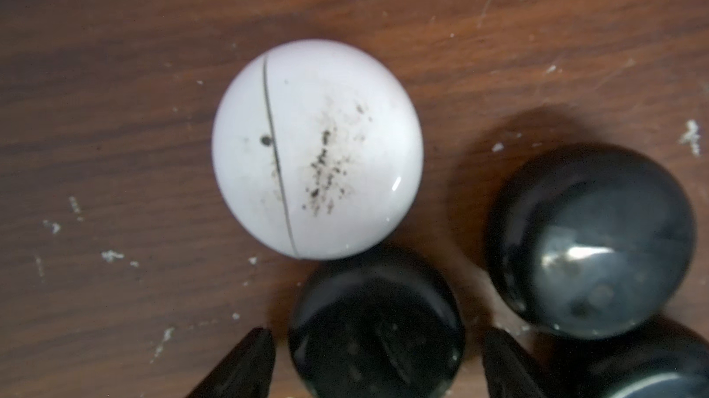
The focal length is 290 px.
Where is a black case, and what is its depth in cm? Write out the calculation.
Location: (376, 319)
Opposite edges: (289, 325), (463, 325)
Size in pixels = 463 - 289 = 174 px
Actual size: about 4.6 cm
Depth = focal length * actual size / size in pixels = 290 * 4.6 / 174 = 7.7 cm
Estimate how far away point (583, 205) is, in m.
0.07
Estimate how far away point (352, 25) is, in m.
0.08
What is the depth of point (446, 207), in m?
0.09
